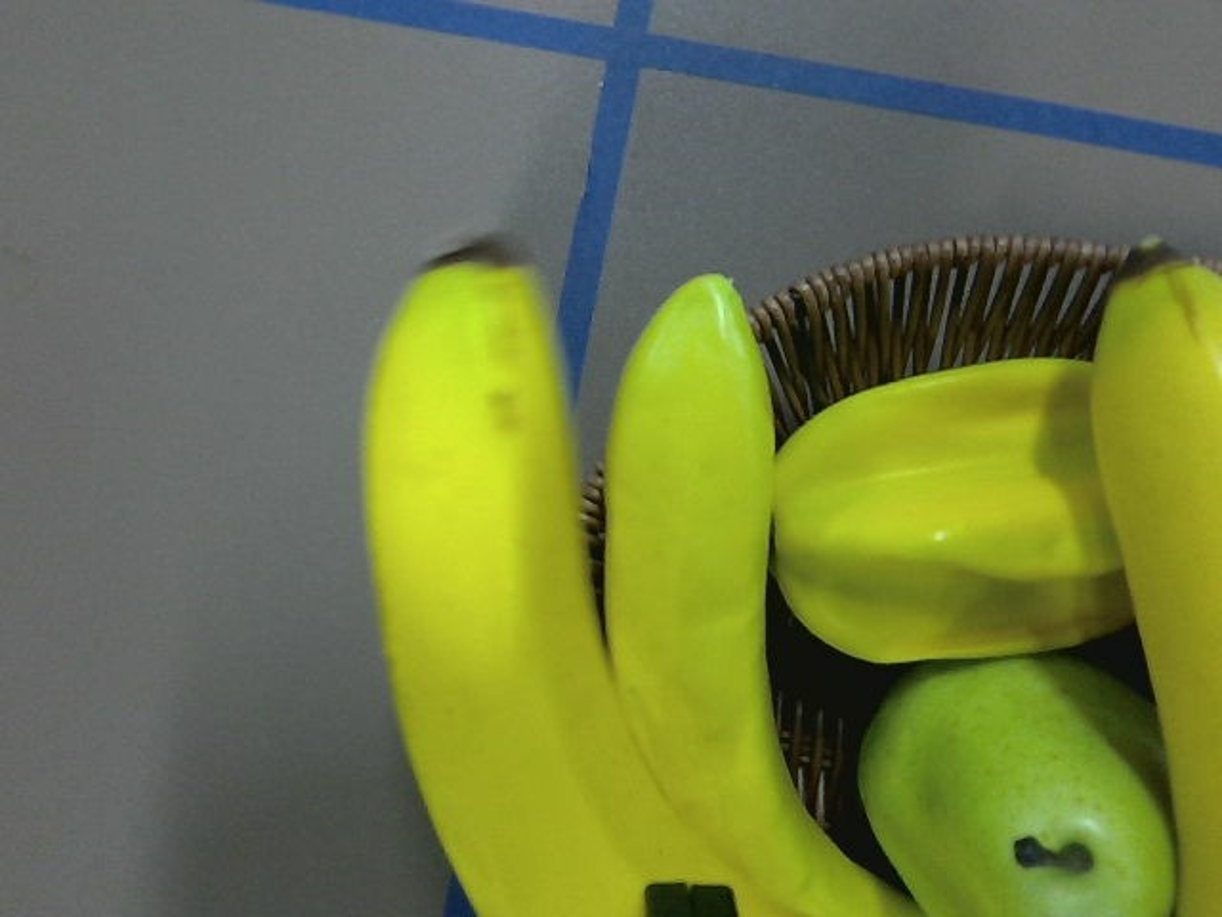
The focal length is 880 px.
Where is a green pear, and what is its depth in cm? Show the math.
Position in the image: (1011, 805)
Opposite edges: (860, 788), (1167, 788)
Apparent span = 1167 - 860 = 307 px
Real span ≈ 5.8 cm
Depth = focal length · real span / apparent span = 880 · 5.8 / 307 = 16.6 cm
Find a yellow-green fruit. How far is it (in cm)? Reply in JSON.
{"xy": [938, 505], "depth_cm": 17.9}
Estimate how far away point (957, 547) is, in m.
0.176
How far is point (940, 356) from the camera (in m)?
0.228
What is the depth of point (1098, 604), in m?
0.179
